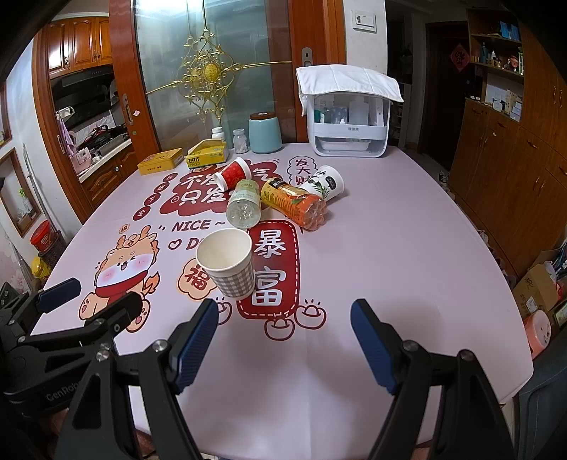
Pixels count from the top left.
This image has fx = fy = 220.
Who is nearer to the camera, pixel (465,204) or pixel (386,118)?
=> pixel (386,118)
Who is nearer to the camera, pixel (178,308) or pixel (118,177)?
=> pixel (178,308)
Who is nearer to the camera, pixel (238,398) or pixel (406,152)?
=> pixel (238,398)
Let me know the depth of pixel (467,270).
=> ~0.296 metres
Give the 3D distance separating pixel (238,398) and pixel (386,118).
=> ~0.752 metres
